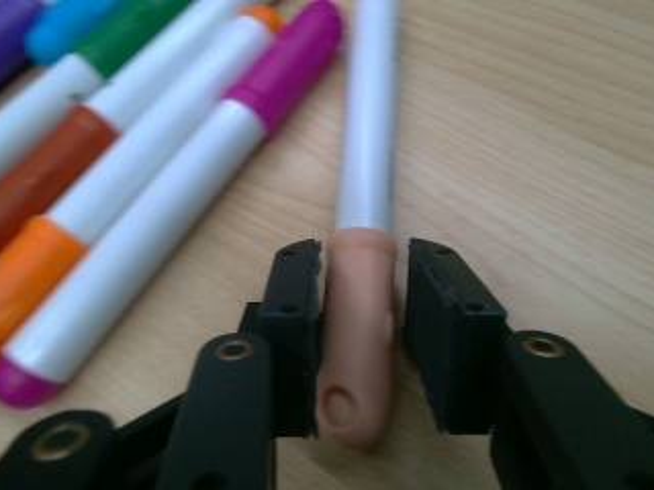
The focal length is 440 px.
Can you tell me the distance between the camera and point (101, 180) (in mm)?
113

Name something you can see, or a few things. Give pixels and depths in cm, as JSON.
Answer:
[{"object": "peach cap", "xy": [360, 315], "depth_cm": 8.7}]

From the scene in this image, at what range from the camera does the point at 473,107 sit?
0.14m

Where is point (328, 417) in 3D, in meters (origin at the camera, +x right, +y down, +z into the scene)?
(0.000, 0.032, 0.083)

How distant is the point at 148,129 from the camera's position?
0.12 m

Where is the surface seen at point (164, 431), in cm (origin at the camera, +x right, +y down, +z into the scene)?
(-2.4, 2.7, 6.5)

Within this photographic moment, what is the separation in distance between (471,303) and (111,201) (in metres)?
0.09

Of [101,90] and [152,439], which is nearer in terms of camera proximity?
[152,439]

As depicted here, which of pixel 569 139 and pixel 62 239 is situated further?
pixel 569 139

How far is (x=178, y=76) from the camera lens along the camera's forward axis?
0.13 metres

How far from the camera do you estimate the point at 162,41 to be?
0.423ft

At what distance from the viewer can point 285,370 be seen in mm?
72

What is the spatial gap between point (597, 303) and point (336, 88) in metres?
0.10

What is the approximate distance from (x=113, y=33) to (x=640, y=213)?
15.9cm

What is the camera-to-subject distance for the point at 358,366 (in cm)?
8.3

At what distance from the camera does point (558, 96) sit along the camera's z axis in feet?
0.45
